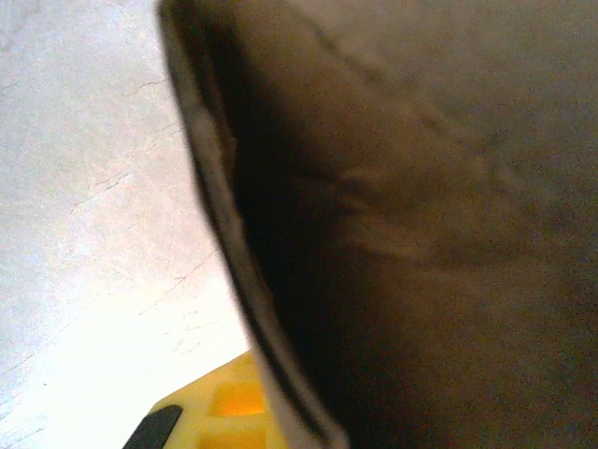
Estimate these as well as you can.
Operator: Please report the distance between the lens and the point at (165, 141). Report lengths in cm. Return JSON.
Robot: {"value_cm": 23.5}
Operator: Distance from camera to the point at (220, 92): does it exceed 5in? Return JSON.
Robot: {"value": true}
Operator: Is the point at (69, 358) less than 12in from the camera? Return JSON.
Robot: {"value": true}
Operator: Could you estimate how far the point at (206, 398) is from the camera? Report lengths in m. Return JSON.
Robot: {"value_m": 0.065}
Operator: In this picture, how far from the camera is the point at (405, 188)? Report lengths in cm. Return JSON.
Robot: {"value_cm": 20.1}
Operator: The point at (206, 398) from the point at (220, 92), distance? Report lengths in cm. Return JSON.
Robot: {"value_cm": 19.7}
